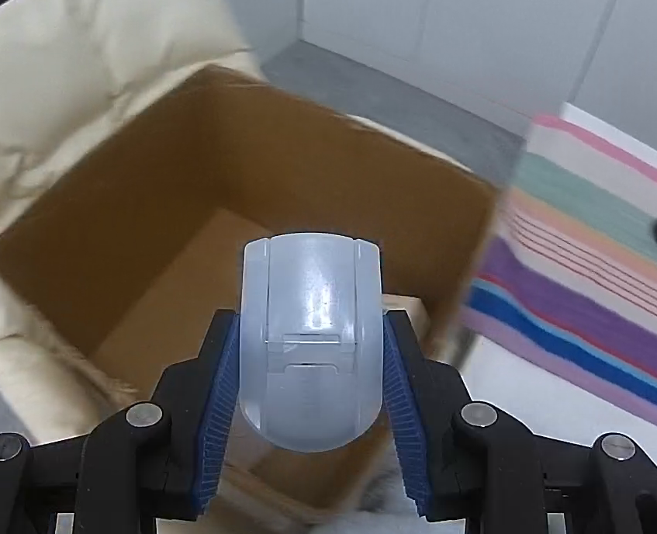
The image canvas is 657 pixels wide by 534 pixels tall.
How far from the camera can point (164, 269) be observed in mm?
532

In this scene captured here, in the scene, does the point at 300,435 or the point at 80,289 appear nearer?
the point at 300,435

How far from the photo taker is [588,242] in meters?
0.55

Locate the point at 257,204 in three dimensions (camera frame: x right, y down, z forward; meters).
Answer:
(-0.082, -0.072, 0.546)

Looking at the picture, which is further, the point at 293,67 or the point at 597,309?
the point at 293,67

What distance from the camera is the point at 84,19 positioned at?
424 mm

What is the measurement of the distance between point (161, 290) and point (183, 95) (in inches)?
8.80

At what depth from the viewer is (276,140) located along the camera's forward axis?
450 millimetres

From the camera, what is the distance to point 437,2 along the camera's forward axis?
114.4 centimetres

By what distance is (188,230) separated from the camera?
1.795 feet

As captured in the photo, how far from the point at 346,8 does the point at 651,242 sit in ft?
3.82

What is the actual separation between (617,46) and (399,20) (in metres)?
0.64

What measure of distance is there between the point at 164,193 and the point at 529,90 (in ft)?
3.62

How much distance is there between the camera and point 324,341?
0.12 metres

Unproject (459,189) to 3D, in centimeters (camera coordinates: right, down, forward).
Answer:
(10.9, -6.2, 38.3)

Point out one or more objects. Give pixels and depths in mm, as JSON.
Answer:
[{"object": "grey plastic case", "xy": [310, 341], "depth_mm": 119}]

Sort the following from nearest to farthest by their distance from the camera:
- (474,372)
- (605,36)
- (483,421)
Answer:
(483,421), (474,372), (605,36)

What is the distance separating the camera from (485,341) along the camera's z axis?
47.8 cm
